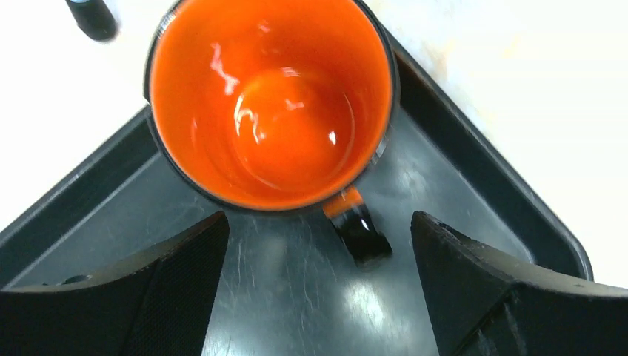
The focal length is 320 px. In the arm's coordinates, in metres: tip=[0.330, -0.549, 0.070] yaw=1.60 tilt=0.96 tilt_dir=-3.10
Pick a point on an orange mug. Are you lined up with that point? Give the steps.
Orange mug: at (271, 83)
Spot straight below the gripper: (320, 216)
Gap right in the picture ≈ -0.025 m
Gap up in the picture ≈ 0.069 m
Picture right, in the arm's axes = (cos(yaw), sin(yaw)) = (cos(1.60), sin(1.60)) = (-0.029, 1.000)
Picture up, in the arm's axes = (-sin(yaw), cos(yaw)) = (-1.000, -0.029)
Move = gap right × picture right + gap up × picture up = -0.025 × (-0.029, 1.000) + 0.069 × (-1.000, -0.029) = (-0.068, -0.027) m
Target = tip + move = (0.330, -0.549) + (-0.068, -0.027) = (0.262, -0.576) m
Length of the move = √((-0.068)² + (-0.027)²) = 0.073 m
Lined up (within 0.02 m)? 0.073 ≥ 0.02, so no
